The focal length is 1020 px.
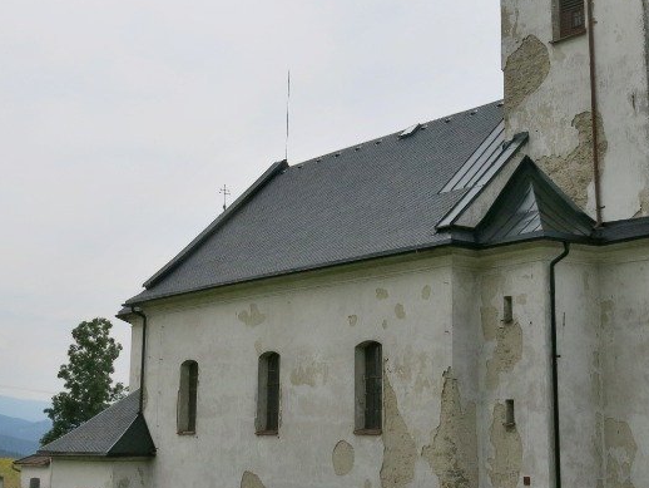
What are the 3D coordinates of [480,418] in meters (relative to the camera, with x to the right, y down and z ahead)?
(2.63, 2.93, 17.33)

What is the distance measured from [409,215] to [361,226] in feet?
4.96

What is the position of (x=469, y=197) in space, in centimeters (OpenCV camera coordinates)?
(256, -82, 1799)

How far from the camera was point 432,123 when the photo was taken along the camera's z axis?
2364cm

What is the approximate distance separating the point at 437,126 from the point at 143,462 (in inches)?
416

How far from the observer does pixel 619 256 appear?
17224 millimetres

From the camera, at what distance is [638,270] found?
1693 centimetres

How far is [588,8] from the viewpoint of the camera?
1818 centimetres

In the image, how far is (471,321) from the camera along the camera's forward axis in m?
17.7

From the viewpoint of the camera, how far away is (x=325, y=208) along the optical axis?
23876mm

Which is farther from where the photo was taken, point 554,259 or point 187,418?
point 187,418

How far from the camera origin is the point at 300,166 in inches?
1115

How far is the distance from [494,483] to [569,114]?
21.9 feet

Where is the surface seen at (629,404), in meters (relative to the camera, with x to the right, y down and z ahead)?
(5.01, 2.65, 16.66)

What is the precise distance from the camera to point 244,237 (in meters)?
25.9

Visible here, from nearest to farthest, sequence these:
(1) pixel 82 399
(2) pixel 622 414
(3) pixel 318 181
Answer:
(2) pixel 622 414 → (3) pixel 318 181 → (1) pixel 82 399

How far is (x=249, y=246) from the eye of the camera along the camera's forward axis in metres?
24.9

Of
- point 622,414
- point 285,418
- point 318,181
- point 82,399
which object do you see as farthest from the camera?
point 82,399

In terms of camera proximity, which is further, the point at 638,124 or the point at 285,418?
the point at 285,418

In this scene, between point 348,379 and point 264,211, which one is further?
point 264,211

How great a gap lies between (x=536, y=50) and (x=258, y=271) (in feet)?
25.2

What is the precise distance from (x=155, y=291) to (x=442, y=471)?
1147 centimetres

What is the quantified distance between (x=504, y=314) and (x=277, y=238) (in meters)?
7.99
